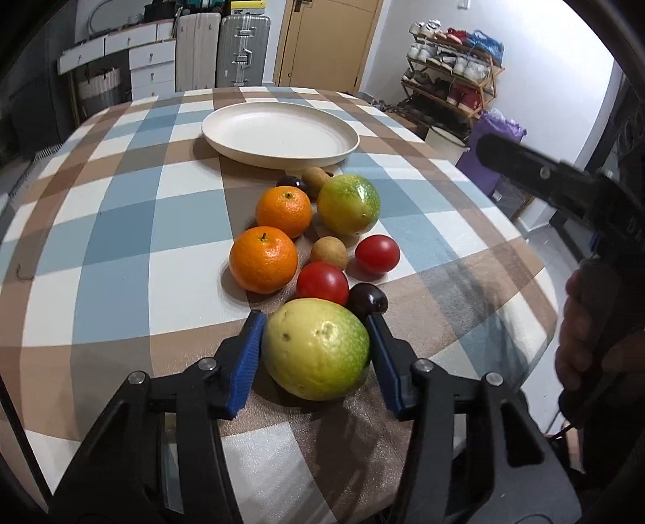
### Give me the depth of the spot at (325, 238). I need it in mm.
194

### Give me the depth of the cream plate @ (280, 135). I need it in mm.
353

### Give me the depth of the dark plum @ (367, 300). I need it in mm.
156

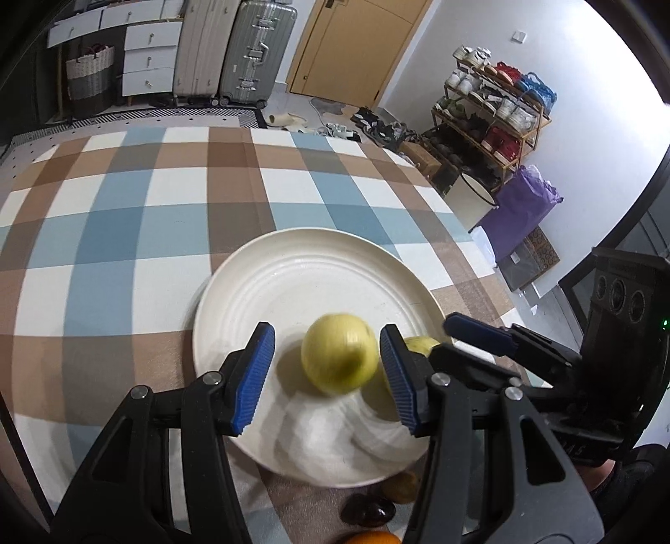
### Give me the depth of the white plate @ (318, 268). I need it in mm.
254

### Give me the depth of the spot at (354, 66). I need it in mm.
1941

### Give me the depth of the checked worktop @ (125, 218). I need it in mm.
212

